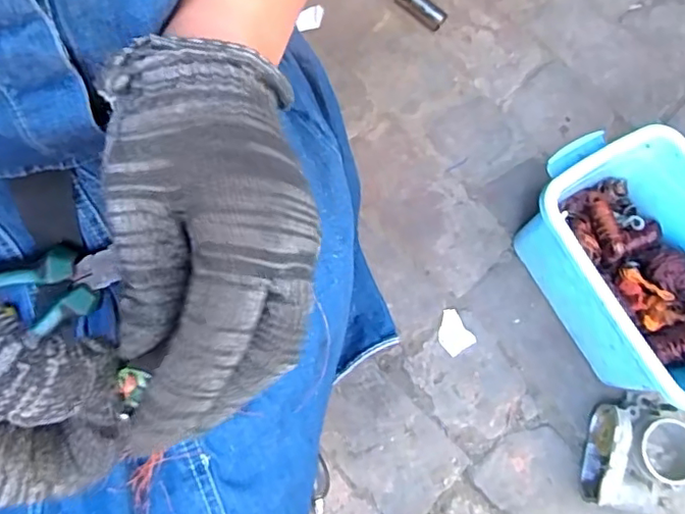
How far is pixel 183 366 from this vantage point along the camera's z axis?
193mm

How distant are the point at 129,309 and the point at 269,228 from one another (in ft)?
0.204

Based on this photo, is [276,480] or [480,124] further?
[480,124]

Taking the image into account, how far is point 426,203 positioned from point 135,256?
1.899ft

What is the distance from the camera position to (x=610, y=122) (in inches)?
30.73

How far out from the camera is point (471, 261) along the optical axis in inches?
28.80

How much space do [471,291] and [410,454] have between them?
0.664 ft

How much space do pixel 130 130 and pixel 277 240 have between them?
0.066m

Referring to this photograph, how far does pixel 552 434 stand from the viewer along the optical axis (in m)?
0.686

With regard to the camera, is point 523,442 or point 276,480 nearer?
point 276,480

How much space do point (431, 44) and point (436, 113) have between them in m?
0.103

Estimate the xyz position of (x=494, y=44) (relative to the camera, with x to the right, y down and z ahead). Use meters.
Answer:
(0.216, -0.301, 0.801)

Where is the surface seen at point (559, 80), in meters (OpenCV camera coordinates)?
(0.305, -0.250, 0.799)

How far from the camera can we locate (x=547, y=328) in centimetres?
71.4

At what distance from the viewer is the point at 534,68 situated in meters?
0.792

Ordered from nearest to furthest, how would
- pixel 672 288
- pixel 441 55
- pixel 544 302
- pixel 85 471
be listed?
pixel 85 471, pixel 672 288, pixel 544 302, pixel 441 55

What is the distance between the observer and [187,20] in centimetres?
22.6

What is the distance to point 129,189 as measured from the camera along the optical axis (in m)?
0.203

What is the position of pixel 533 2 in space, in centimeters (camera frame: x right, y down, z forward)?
(28.1, -37.3, 82.4)

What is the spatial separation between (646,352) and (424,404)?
0.250 m

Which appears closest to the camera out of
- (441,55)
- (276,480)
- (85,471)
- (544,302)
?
(85,471)

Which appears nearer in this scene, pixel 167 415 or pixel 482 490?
pixel 167 415

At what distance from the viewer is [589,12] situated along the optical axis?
2.709ft
